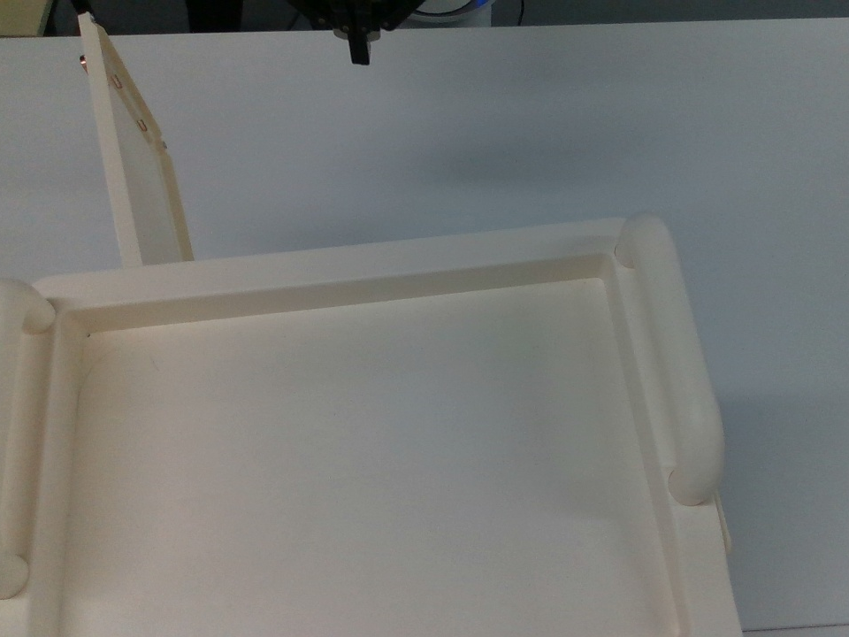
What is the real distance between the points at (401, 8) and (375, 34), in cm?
5.1
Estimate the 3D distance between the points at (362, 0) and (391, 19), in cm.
3.1
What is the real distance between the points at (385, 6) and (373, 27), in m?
0.02
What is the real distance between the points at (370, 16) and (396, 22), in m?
0.02
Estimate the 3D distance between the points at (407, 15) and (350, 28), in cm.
4.9
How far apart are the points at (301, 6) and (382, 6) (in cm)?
6.4
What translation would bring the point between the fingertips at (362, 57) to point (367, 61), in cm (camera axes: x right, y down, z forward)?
0.6, 0.7, -1.1
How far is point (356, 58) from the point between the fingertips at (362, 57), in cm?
1.5
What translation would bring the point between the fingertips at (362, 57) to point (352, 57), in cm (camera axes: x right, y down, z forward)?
-0.5, 0.5, -1.5
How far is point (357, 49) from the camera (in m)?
0.66
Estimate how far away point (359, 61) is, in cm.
67.0
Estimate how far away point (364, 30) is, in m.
0.63
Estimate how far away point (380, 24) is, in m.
0.63
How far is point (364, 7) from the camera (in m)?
0.60
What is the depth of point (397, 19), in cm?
62.2
